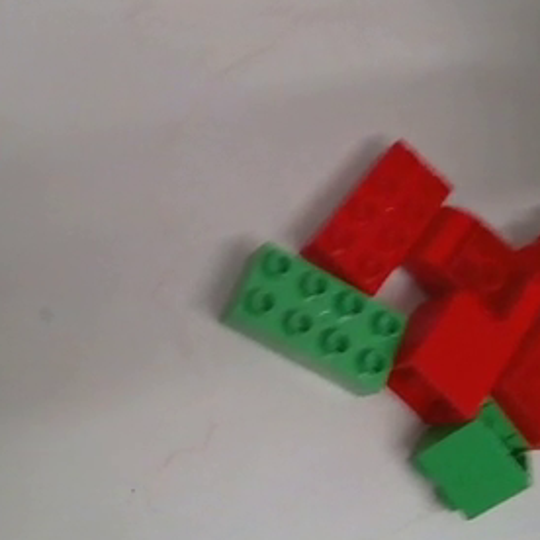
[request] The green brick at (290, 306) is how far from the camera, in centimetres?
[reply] 28.2cm
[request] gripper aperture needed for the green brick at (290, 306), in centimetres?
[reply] 3.4cm
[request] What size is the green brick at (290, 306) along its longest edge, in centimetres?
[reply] 6.4cm
